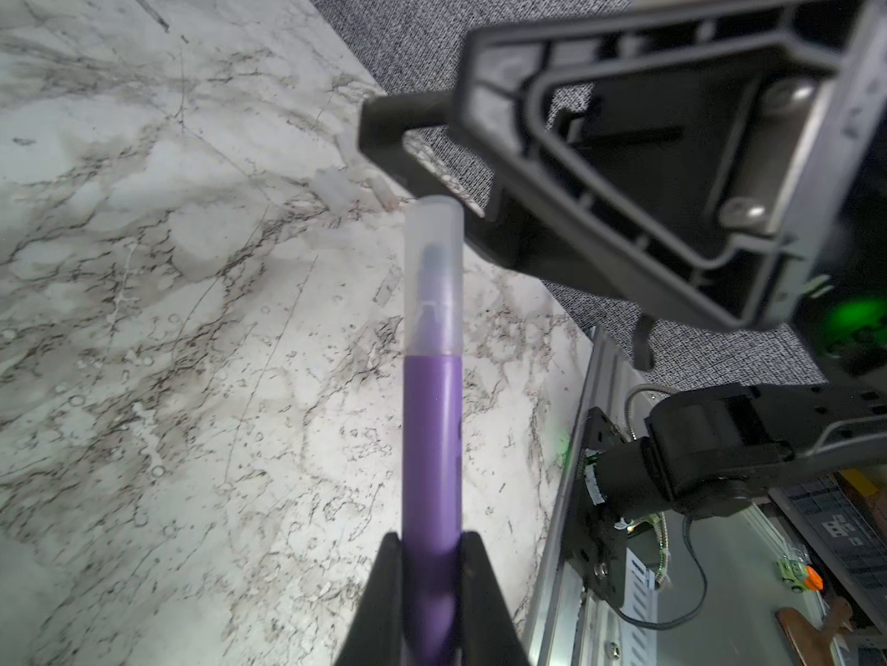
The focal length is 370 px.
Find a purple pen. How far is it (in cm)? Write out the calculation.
Position in the image: (431, 535)
Edge pixels: (403, 430), (459, 431)
Apparent span = √((459 − 403)² + (431 − 430)²) = 56 px
Physical span ≈ 1.3 cm
Distance = focal length × physical span / apparent span = 370 × 1.3 / 56 = 8.6 cm
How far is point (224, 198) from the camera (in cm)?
27.7
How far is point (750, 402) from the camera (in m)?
0.289
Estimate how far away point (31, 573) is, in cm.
13.9
